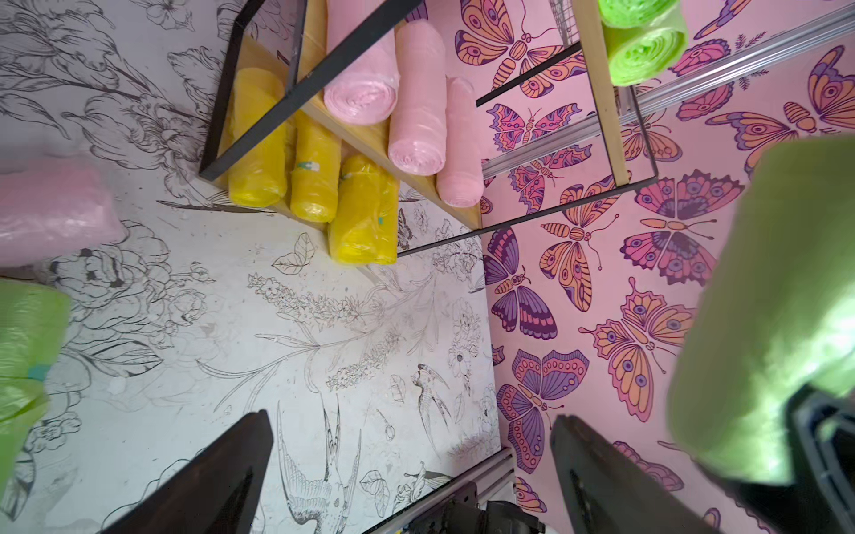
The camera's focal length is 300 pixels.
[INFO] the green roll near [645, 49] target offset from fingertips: right: 17.2 centimeters, up: 12.0 centimeters and forward: 20.1 centimeters
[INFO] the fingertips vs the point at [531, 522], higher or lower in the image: higher
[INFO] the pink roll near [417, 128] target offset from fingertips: right: 0.3 centimeters, up: 6.7 centimeters and forward: 21.3 centimeters
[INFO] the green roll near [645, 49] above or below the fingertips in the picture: above
